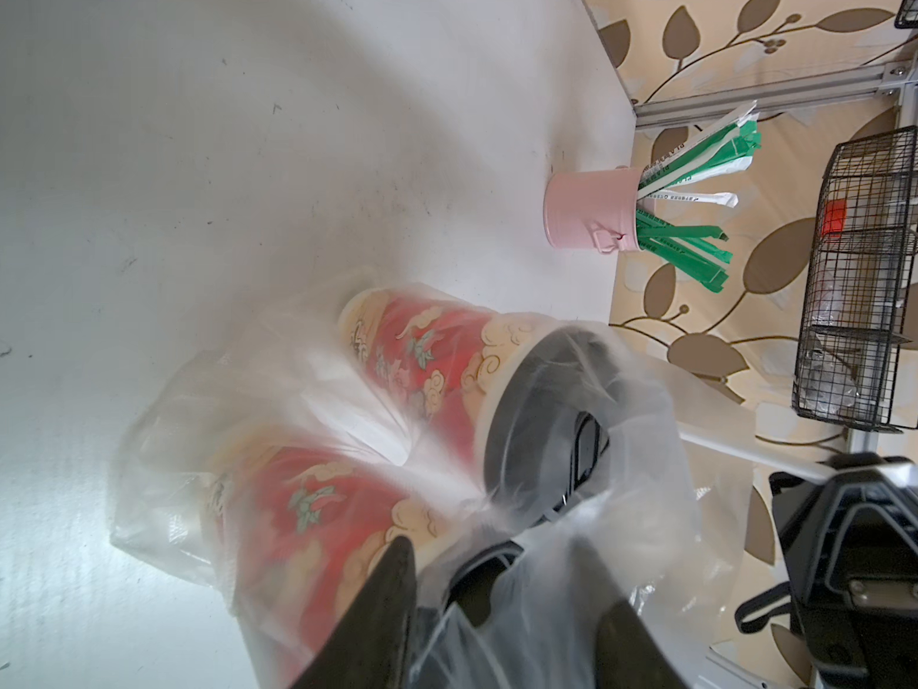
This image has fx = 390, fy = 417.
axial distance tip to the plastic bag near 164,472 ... 8.3 centimeters
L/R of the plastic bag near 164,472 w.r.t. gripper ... Left
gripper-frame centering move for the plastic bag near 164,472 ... 16.5 centimeters left / 5.7 centimeters down
